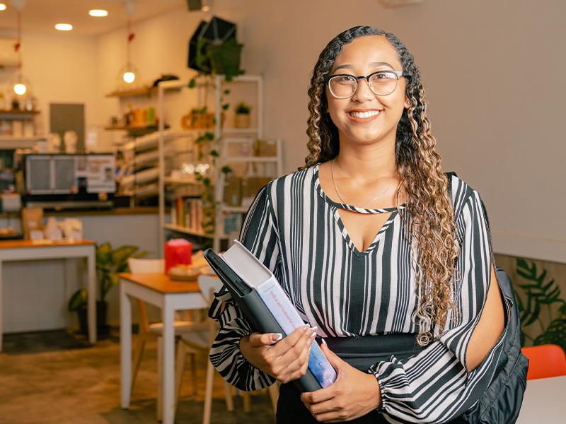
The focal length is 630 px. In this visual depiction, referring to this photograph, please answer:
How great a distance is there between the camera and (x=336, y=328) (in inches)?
48.0

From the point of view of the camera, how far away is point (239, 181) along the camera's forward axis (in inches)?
214

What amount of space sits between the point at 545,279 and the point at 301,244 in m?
2.16

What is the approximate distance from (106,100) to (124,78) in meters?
2.30

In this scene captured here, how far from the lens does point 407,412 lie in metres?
1.17

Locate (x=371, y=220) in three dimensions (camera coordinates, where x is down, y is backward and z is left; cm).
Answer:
(2, -125, -18)

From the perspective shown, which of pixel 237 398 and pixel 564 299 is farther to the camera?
pixel 237 398

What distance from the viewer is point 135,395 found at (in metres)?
4.23

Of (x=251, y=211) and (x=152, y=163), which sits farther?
(x=152, y=163)

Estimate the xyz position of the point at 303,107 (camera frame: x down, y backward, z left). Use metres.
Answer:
(-0.82, -4.91, -0.16)

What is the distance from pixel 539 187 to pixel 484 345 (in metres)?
2.04

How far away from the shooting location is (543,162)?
2.97 metres

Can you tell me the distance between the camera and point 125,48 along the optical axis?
8547mm

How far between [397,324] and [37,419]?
3.26 metres

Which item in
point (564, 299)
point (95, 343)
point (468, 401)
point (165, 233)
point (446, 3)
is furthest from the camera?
point (165, 233)

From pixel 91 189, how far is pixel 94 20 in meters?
2.99

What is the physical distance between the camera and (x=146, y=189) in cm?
676

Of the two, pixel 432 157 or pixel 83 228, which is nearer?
pixel 432 157

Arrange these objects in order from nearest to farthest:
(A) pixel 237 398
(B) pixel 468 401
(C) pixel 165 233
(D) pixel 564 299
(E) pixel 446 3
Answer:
(B) pixel 468 401, (D) pixel 564 299, (E) pixel 446 3, (A) pixel 237 398, (C) pixel 165 233

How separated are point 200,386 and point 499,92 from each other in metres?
2.79

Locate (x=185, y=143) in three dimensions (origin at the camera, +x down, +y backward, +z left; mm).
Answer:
(-756, -6957, 1078)

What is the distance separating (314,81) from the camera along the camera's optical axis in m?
1.32

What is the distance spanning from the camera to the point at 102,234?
6.24m
